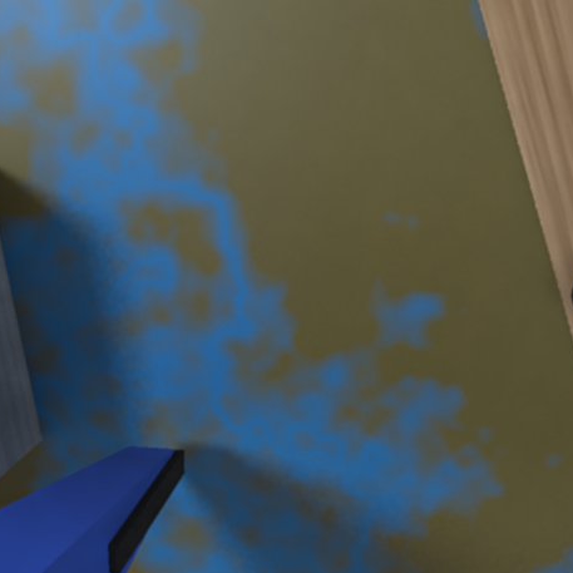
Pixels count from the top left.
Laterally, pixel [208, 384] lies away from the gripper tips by 1.4 inches left.
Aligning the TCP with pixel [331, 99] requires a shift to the left.
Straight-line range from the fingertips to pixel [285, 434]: 0.9 inches.
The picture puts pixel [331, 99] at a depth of 5.1 inches.
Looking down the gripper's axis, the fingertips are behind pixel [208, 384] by 0.4 inches.
